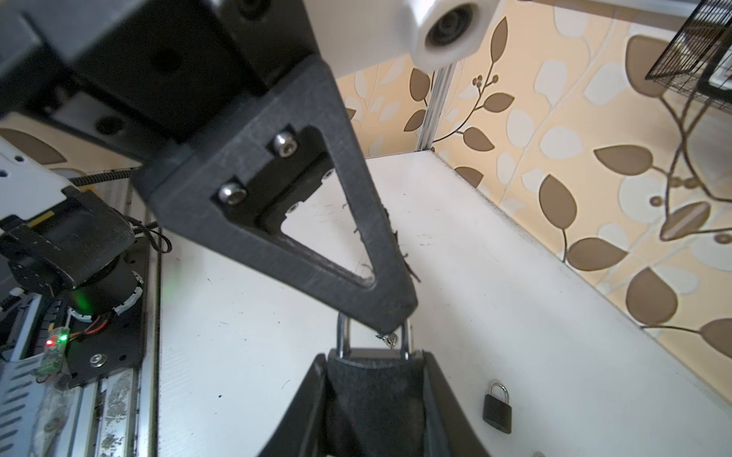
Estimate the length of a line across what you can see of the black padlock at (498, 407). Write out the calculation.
Actual size ≈ 3.6 cm
Edges: (483, 407), (511, 407)
Size in the image = 511 - 483 = 28 px
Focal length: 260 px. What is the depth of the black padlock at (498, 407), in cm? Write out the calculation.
Distance from the camera = focal length · actual size / size in the image = 260 · 3.6 / 28 = 33.4 cm
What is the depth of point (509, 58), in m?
0.602
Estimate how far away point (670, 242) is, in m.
0.436
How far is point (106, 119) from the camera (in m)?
0.064
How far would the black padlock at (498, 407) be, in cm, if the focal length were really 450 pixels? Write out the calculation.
Distance from the camera = focal length · actual size / size in the image = 450 · 3.6 / 28 = 57.9 cm
